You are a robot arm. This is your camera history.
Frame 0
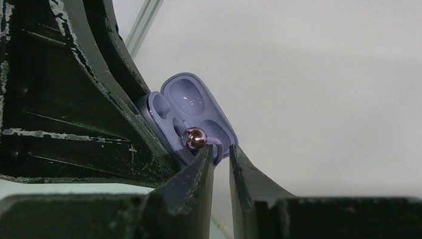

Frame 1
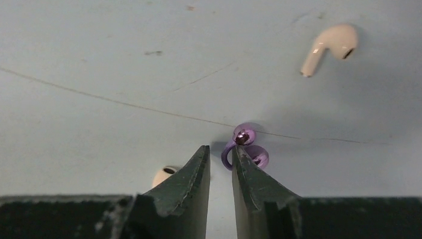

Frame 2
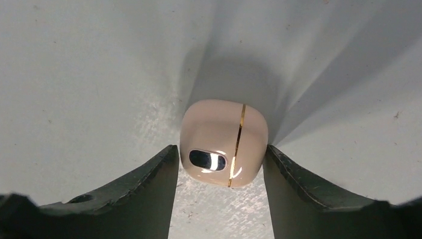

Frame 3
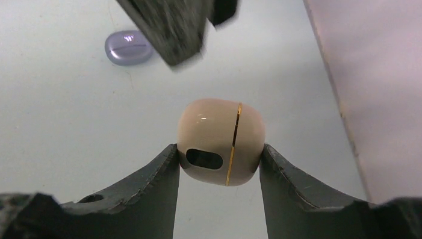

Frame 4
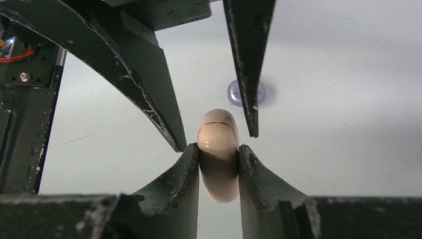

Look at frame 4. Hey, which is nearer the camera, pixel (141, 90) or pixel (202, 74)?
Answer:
That's pixel (141, 90).
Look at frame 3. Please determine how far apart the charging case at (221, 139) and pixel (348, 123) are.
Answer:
Just about 50.2 cm.
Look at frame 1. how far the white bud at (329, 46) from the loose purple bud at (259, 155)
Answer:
I get 7.4 cm.
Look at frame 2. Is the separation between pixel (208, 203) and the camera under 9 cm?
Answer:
No.
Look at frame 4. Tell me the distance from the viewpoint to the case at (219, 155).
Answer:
I'd estimate 13.5 cm.
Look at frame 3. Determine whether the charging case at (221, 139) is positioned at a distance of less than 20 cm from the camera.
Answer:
Yes.
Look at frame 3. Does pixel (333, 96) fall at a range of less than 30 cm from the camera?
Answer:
No.
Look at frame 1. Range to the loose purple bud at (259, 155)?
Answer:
Somewhere near 16.0 cm.
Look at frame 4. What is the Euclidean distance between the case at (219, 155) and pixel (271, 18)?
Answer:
About 7.1 cm apart.
